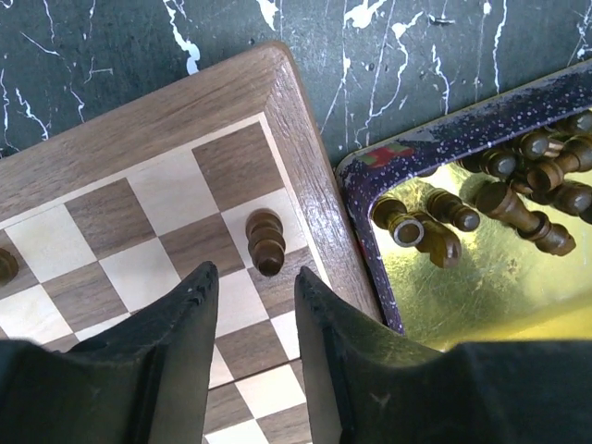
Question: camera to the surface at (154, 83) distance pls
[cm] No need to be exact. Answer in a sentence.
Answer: Relative to the camera, the surface at (154, 83) sits at a depth of 18 cm.

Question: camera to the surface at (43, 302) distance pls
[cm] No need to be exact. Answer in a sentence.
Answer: Relative to the camera, the surface at (43, 302) sits at a depth of 18 cm.

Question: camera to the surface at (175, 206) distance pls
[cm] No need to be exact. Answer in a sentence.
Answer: Relative to the camera, the surface at (175, 206) sits at a depth of 17 cm.

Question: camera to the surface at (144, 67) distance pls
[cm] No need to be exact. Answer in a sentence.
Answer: Relative to the camera, the surface at (144, 67) sits at a depth of 17 cm.

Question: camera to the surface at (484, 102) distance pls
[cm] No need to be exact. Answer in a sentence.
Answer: Relative to the camera, the surface at (484, 102) sits at a depth of 19 cm.

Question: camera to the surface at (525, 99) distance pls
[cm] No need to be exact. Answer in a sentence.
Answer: Relative to the camera, the surface at (525, 99) sits at a depth of 17 cm.

